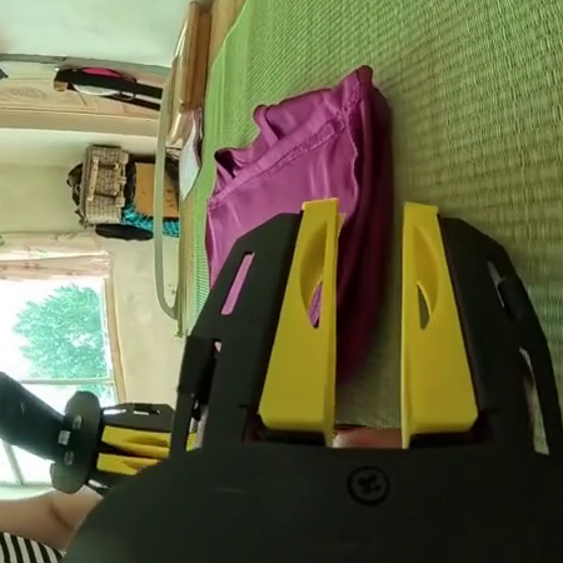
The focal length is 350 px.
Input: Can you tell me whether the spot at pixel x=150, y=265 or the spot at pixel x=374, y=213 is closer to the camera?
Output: Of the spot at pixel x=150, y=265 and the spot at pixel x=374, y=213, the shallower in depth is the spot at pixel x=374, y=213.
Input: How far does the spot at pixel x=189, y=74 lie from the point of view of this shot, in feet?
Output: The distance from the camera to the spot at pixel x=189, y=74 is 2.4ft.
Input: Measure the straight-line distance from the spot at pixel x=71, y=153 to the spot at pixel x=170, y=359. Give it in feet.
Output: The spot at pixel x=170, y=359 lies at a distance from the spot at pixel x=71, y=153 of about 5.9ft.
